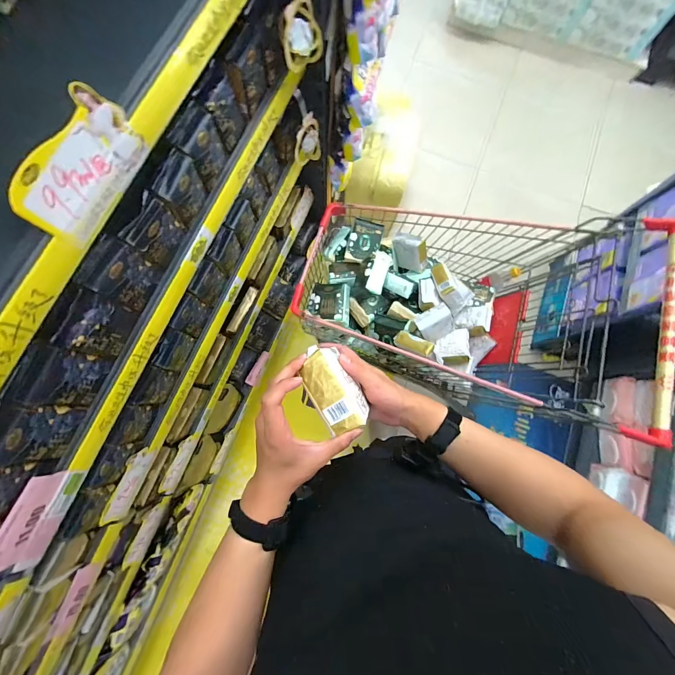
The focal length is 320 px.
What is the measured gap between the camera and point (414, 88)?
199.9 cm

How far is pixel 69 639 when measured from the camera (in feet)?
2.379

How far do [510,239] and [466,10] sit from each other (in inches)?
65.11

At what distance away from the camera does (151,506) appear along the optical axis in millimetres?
909

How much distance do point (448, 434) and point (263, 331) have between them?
97.1 cm

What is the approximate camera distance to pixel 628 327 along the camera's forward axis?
1.044 meters

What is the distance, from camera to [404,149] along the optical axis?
4.035 feet

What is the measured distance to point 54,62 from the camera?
510 mm

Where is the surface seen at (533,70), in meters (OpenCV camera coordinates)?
(1.045, -1.425, 1.700)

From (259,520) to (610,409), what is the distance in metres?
1.408

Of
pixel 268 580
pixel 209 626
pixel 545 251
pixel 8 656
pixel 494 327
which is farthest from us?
pixel 494 327

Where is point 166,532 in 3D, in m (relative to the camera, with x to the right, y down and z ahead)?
(-0.543, 0.619, 1.011)

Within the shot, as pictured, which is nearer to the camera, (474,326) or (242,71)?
(242,71)

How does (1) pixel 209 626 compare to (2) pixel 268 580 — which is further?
(2) pixel 268 580

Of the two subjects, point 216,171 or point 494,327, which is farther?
point 494,327

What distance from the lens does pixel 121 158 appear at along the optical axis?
0.416 metres

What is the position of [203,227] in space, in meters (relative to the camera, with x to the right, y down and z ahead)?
(-0.273, -0.224, 0.650)

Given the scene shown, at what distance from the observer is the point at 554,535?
1.197 ft

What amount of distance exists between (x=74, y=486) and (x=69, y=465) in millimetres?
46

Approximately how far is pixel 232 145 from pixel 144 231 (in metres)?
0.277

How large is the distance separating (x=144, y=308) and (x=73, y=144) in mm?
292

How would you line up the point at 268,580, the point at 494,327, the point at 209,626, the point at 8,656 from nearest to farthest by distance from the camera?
the point at 209,626 → the point at 268,580 → the point at 8,656 → the point at 494,327

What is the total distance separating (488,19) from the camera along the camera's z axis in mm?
1639
